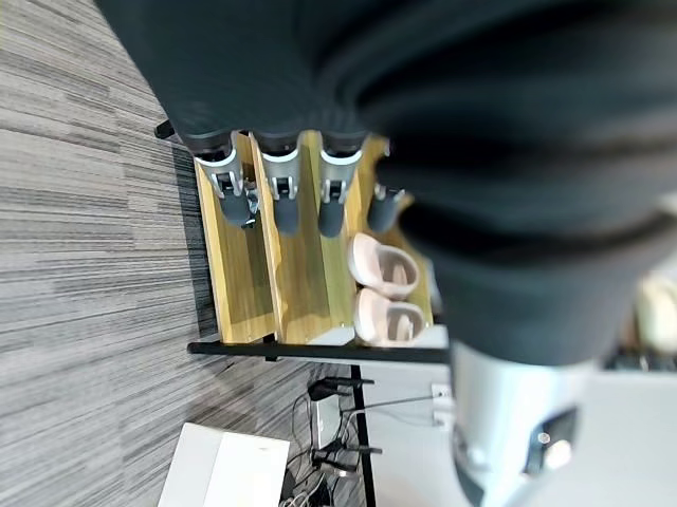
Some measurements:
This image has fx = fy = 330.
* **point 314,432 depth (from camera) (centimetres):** 122.8
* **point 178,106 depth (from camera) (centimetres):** 7.6
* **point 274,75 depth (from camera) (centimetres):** 6.5
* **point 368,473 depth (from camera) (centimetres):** 157.4
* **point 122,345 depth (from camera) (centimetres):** 67.9
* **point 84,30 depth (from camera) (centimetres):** 65.2
